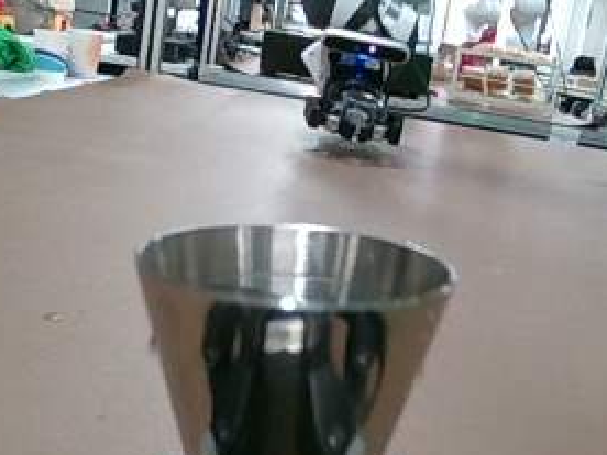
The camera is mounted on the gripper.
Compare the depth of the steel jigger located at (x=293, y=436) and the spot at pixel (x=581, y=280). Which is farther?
spot at pixel (x=581, y=280)
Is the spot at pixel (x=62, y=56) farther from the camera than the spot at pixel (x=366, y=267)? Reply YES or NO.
YES
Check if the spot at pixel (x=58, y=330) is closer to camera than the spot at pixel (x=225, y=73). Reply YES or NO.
YES
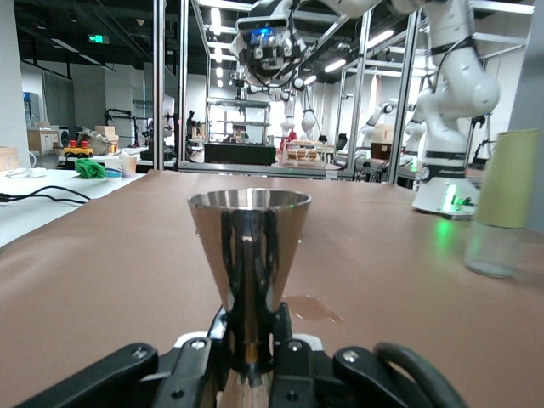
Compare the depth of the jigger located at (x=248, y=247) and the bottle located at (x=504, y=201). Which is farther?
bottle
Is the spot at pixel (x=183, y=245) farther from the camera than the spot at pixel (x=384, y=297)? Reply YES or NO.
YES
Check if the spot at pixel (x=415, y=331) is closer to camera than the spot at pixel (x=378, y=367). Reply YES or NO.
NO
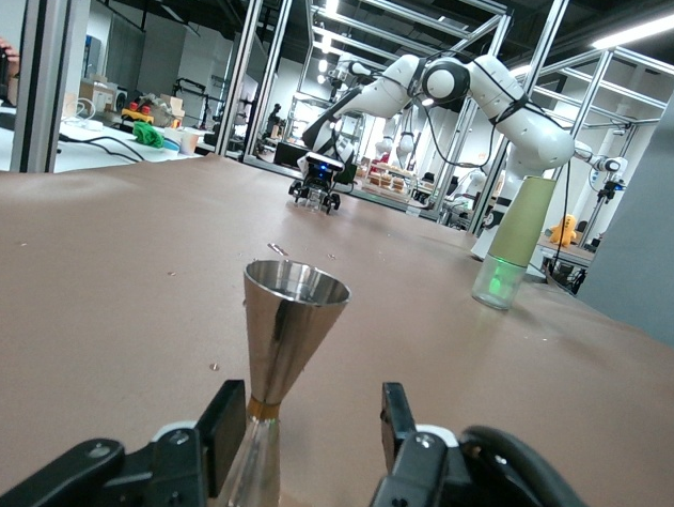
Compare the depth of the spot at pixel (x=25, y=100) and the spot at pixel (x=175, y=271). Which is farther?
spot at pixel (x=25, y=100)
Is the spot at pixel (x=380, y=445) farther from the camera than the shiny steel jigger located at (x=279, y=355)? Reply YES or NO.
YES
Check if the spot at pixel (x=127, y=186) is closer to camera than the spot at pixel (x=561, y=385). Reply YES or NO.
NO
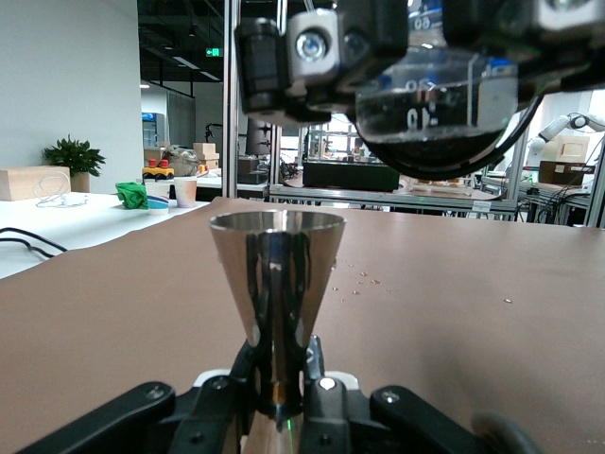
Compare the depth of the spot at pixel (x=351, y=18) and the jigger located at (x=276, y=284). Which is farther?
spot at pixel (x=351, y=18)
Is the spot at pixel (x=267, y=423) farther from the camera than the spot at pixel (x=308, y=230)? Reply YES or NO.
YES
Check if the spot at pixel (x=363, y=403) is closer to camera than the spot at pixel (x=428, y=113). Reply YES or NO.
YES
